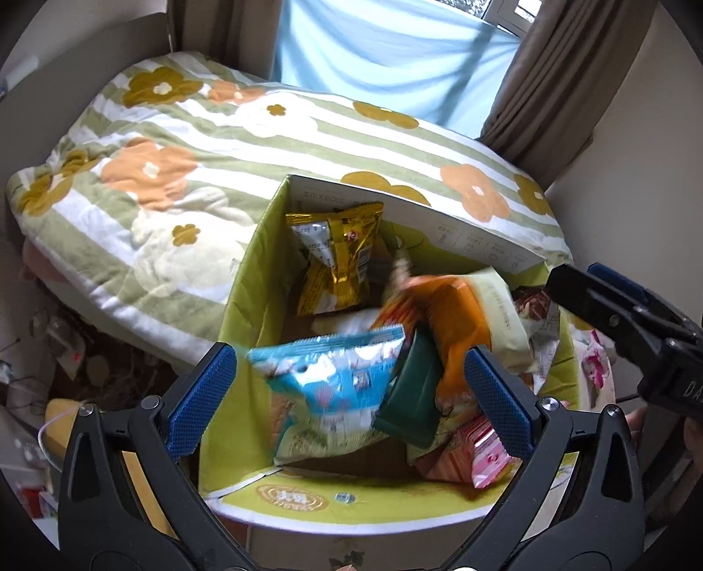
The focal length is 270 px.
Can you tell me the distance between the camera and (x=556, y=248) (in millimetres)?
842

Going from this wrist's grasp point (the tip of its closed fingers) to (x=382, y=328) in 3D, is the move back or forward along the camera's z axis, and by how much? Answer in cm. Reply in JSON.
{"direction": "forward", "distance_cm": 7.9}

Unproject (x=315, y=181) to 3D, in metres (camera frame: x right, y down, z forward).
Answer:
(-0.032, -0.080, 0.232)

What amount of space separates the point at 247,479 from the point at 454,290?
218mm

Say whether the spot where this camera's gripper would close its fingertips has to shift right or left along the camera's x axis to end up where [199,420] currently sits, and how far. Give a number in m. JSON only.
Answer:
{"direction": "left", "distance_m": 0.052}

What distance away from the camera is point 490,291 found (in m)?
0.20

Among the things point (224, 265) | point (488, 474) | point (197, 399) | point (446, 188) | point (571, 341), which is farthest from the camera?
point (446, 188)

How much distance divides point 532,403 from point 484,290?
0.15 metres

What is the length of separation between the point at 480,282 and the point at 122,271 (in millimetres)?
613

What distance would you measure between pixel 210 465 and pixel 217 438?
0.02 m

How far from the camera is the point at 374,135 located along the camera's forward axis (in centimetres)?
88.0

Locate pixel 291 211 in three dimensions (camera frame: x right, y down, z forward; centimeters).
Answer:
(-5.7, -5.6, 24.9)

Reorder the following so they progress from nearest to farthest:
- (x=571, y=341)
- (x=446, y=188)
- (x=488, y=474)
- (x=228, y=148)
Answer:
(x=488, y=474)
(x=571, y=341)
(x=228, y=148)
(x=446, y=188)

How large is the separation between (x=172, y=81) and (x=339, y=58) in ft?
2.43

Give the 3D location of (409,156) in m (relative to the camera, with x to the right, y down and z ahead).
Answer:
(0.201, -0.395, 0.870)

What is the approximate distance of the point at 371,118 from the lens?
0.93m

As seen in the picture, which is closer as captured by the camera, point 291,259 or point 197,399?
point 197,399

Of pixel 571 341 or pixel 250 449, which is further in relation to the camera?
pixel 571 341

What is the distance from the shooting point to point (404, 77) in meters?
1.02

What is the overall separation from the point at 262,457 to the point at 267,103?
1.04 m

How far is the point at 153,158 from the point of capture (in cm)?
53.2

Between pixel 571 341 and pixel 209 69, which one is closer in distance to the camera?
pixel 571 341

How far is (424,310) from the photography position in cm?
22.4

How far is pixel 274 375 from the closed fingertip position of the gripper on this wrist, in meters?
0.08

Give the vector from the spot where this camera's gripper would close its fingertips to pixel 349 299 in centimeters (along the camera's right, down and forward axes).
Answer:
(-0.1, -0.6, 13.3)

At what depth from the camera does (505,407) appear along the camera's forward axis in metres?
0.07

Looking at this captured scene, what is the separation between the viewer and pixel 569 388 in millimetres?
195
